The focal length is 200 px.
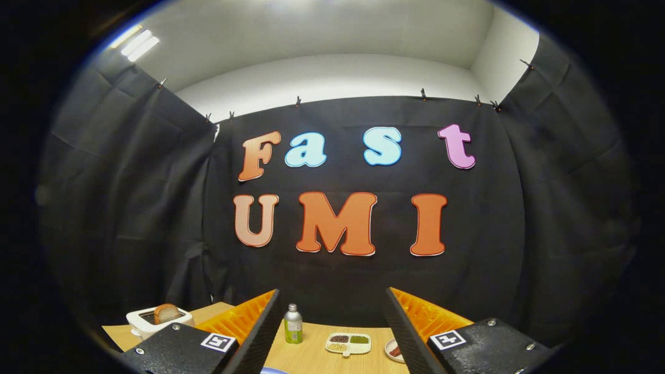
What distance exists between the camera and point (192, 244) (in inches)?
40.65

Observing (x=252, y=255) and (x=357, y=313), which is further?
(x=252, y=255)

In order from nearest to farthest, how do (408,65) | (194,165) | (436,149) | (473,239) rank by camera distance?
(473,239)
(436,149)
(194,165)
(408,65)

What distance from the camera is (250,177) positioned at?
1137mm

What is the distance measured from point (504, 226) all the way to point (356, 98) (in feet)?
3.779

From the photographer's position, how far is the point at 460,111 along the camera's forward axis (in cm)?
99.3

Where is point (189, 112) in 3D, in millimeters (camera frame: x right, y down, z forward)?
(-1033, -659, 1146)

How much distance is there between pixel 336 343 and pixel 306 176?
0.869 meters

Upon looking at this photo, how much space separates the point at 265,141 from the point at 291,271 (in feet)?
2.838

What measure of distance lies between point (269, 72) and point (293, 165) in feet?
6.900

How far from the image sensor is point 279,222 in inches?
39.01

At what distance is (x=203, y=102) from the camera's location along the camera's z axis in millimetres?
2245

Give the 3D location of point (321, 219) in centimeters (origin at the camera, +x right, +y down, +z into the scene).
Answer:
(-5.2, 16.9, 93.0)

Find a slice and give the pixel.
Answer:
(166, 313)

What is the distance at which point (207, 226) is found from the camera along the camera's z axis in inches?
44.56

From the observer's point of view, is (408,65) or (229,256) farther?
(408,65)

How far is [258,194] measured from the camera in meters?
1.088

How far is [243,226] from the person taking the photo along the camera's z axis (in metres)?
1.057
